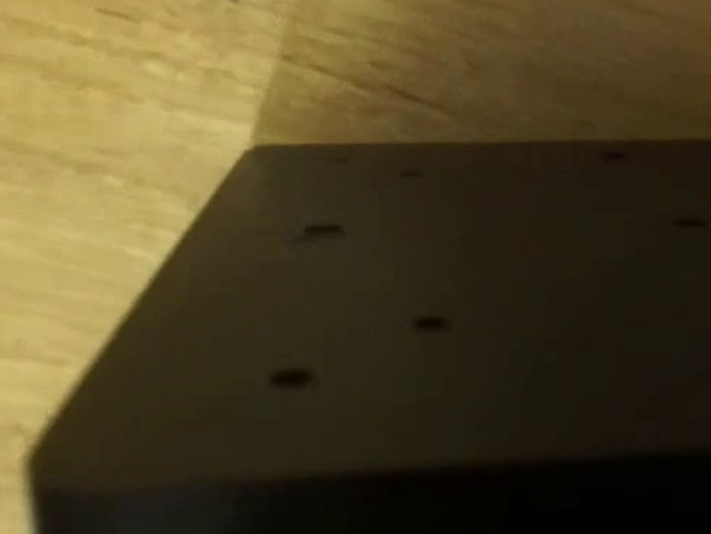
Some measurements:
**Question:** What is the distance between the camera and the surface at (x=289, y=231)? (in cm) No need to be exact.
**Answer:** Approximately 15 centimeters.

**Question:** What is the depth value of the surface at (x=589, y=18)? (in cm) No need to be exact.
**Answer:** Maybe 20 centimeters.

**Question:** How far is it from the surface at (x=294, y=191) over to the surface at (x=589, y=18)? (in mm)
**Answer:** Just about 70 millimeters.

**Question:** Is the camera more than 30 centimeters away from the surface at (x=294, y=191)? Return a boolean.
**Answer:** False

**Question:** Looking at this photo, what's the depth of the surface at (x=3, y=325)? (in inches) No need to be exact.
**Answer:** About 9 inches from the camera.

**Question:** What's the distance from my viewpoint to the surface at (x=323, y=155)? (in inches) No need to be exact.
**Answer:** That's 8 inches.

